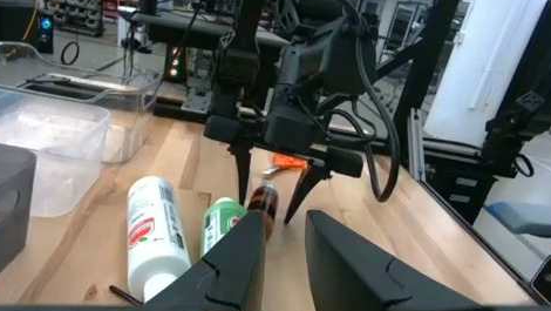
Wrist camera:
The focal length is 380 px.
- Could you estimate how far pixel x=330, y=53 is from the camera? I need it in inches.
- 14.4 inches
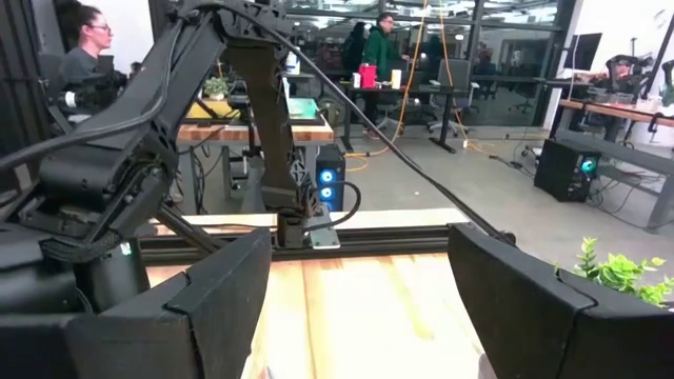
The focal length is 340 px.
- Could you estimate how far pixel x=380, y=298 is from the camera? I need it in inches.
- 20.8 inches
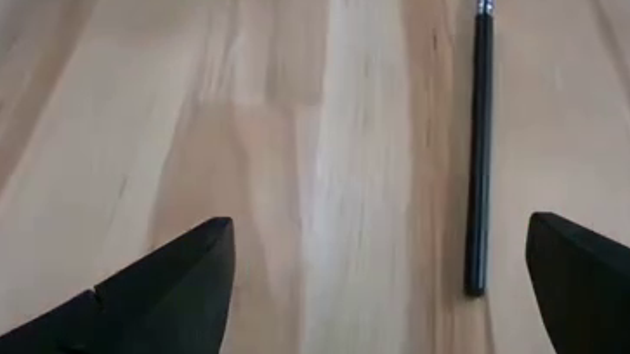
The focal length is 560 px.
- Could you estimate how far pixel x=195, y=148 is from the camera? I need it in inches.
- 6.6 inches
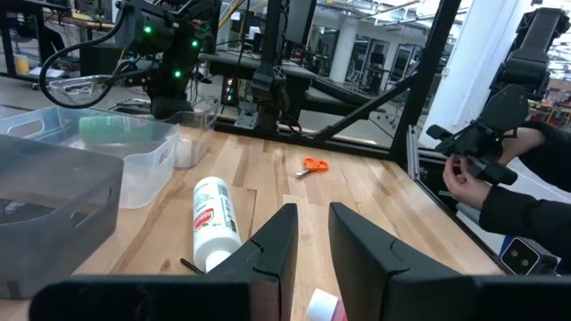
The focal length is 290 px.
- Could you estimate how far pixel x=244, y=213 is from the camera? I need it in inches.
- 16.4 inches
